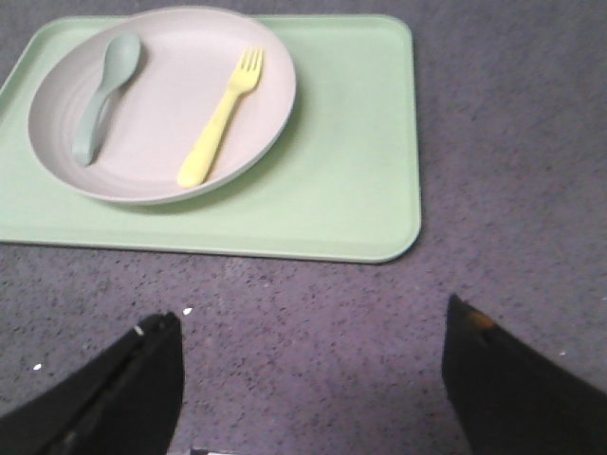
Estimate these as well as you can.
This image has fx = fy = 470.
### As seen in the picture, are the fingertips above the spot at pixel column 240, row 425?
yes

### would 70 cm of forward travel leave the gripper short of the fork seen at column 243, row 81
no

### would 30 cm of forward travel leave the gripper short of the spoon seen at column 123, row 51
yes

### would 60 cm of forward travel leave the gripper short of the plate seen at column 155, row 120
no

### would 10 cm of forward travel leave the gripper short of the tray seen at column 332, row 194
yes

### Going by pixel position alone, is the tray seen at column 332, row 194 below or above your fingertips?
above

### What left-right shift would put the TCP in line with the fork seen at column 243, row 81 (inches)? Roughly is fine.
left: 2 in

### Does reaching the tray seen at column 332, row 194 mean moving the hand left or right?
right

